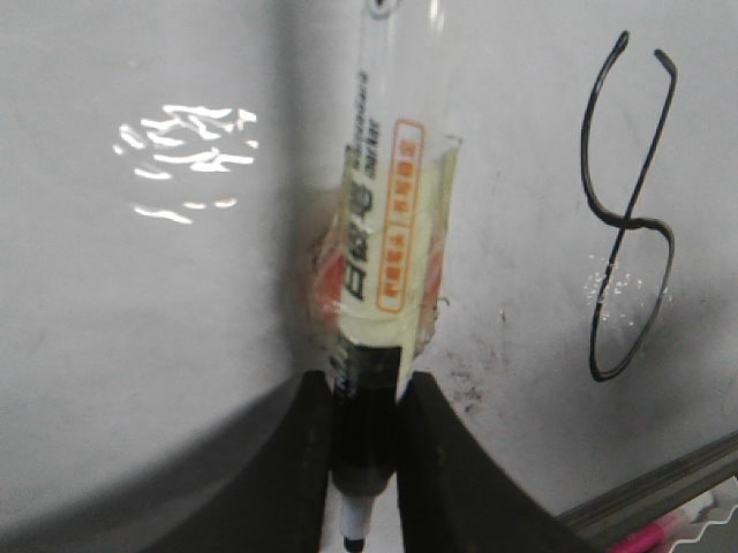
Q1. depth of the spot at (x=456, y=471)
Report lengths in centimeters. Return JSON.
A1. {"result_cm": 7.8}

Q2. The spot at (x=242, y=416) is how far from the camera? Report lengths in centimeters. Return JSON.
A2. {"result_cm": 12.4}

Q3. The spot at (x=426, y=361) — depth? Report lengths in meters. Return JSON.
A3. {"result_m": 0.149}

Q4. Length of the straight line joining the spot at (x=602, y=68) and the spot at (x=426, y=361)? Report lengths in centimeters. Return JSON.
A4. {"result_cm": 9.2}

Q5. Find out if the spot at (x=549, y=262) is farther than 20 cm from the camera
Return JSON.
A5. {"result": false}

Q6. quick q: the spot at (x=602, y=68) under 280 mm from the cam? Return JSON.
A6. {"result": true}

